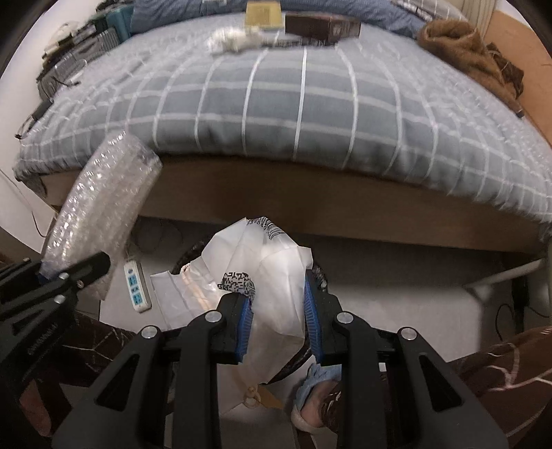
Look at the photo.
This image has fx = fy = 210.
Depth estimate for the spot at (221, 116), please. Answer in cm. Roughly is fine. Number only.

18

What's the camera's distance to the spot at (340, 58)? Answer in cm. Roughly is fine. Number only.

19

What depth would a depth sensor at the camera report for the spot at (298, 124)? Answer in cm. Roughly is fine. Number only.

17

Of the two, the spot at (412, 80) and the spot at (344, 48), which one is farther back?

spot at (344, 48)

